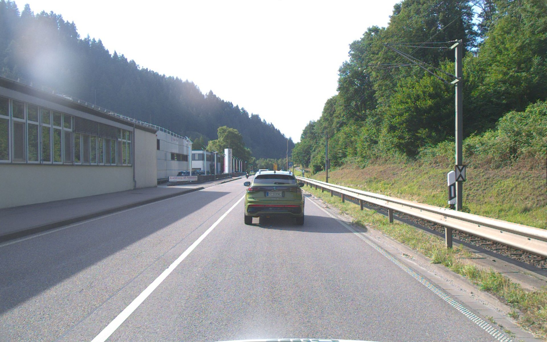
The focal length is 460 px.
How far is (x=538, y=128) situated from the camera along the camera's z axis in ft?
87.6

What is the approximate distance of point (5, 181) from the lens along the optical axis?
15.6 meters

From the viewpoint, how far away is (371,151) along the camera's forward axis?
65837 millimetres

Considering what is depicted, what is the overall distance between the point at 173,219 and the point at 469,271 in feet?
31.5

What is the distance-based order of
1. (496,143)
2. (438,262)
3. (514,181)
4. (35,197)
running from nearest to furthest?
(438,262)
(35,197)
(514,181)
(496,143)

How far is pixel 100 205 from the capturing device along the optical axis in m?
17.4

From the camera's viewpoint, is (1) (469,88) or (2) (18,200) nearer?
(2) (18,200)

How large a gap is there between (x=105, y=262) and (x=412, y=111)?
133 ft

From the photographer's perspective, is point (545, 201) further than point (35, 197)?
Yes

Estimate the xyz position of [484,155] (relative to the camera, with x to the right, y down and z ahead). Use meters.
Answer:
(14.02, -0.81, 31.18)

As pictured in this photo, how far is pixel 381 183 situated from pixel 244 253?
36.6m

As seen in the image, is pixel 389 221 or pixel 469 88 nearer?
pixel 389 221

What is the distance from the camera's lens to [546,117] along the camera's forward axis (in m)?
31.7

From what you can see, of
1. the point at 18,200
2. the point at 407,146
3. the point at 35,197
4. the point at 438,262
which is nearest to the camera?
the point at 438,262

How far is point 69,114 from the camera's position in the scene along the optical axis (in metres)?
20.3

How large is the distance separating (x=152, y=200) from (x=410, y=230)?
14.3 metres

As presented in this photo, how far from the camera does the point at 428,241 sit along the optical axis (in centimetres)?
923

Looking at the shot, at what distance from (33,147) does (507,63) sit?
4441cm

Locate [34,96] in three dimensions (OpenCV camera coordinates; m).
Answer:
(-9.29, -2.61, 17.52)

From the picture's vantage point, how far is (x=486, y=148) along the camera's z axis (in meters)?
28.9

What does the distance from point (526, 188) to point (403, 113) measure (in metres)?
22.7

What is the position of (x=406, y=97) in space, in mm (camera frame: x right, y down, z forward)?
(12721, -6665, 45524)

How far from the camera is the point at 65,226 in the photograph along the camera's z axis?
11.9 meters
